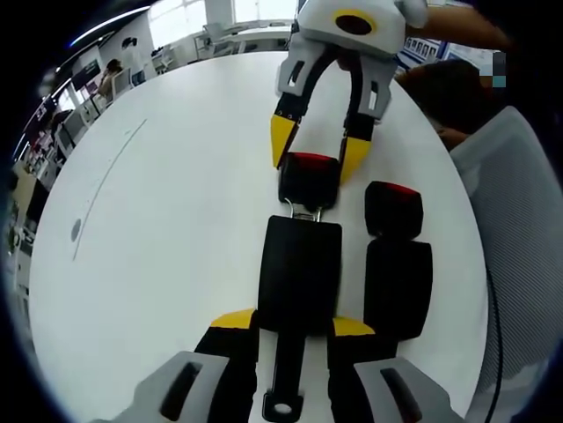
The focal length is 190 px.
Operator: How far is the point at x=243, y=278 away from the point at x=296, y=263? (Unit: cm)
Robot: 5.0 centimeters
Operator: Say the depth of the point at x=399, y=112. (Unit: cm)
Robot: 25.3 centimeters
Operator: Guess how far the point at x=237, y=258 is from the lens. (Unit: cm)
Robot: 14.2 centimeters
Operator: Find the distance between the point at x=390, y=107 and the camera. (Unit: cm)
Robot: 25.5 centimeters
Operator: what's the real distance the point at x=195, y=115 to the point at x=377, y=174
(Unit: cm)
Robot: 27.0 centimeters
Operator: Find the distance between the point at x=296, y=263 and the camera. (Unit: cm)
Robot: 11.1 centimeters
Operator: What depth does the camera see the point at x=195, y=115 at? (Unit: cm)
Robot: 22.6 centimeters
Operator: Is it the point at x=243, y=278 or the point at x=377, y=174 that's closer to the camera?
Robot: the point at x=243, y=278
